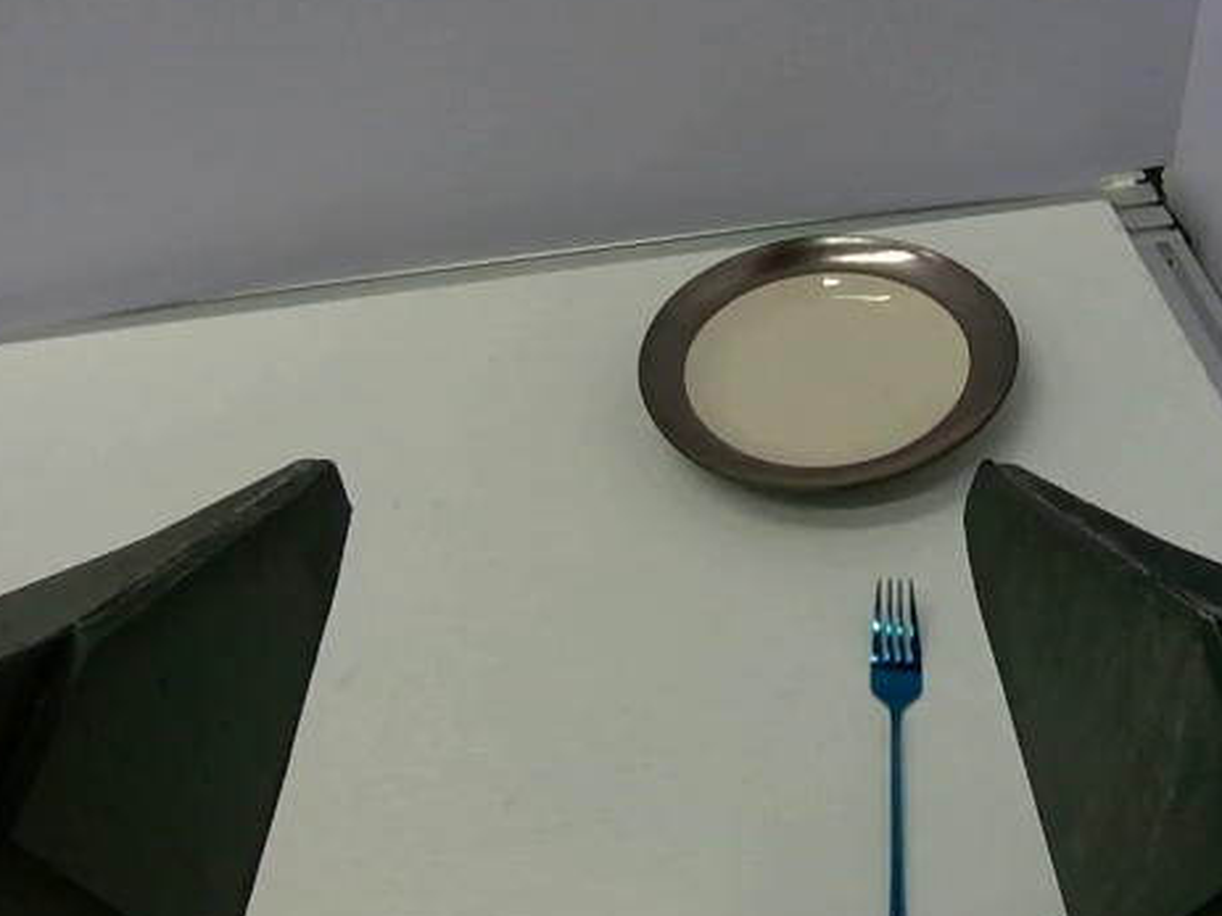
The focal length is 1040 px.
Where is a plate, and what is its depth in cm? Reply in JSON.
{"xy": [830, 360], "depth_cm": 65.1}
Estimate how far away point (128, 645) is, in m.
0.091
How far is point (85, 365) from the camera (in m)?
0.791
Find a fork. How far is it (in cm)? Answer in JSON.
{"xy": [896, 650], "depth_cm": 48.8}
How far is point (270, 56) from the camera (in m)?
0.709
